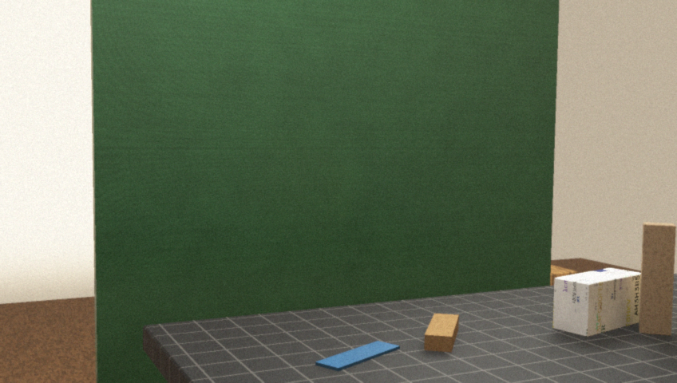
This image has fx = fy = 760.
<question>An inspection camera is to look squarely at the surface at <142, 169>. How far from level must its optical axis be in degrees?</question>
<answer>0 degrees</answer>
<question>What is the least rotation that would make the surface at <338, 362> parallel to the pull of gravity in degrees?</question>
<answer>90 degrees</answer>
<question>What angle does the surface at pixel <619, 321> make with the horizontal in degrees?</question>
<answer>90 degrees</answer>
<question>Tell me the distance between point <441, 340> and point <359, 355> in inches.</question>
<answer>3 inches</answer>
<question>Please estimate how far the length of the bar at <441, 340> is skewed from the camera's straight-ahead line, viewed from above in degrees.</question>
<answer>13 degrees</answer>
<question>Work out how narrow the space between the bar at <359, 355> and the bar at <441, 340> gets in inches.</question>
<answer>1 inch</answer>
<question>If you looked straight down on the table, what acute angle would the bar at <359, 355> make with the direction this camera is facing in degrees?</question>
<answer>40 degrees</answer>
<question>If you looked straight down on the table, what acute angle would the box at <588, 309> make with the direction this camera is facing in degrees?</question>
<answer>52 degrees</answer>
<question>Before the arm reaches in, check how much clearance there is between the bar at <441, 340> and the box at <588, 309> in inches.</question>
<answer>4 inches</answer>
